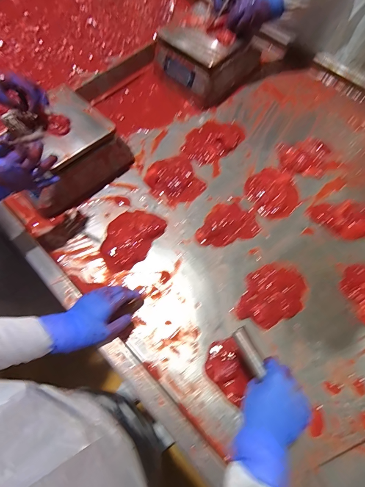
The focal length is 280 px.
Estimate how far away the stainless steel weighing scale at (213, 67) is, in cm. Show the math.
Edge pixels: (154, 59), (260, 59)
True size ≈ 32.8 cm
Apparent size = 260 − 154 = 106 px
Depth = focal length × true size / apparent size = 280 × 32.8 / 106 = 86.6 cm
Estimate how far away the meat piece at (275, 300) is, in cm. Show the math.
Edge pixels: (287, 265), (263, 329)
True size ≈ 14.8 cm
Apparent size = √((287 − 263)² + (329 − 265)²) = 68 px
Depth = focal length × true size / apparent size = 280 × 14.8 / 68 = 60.9 cm
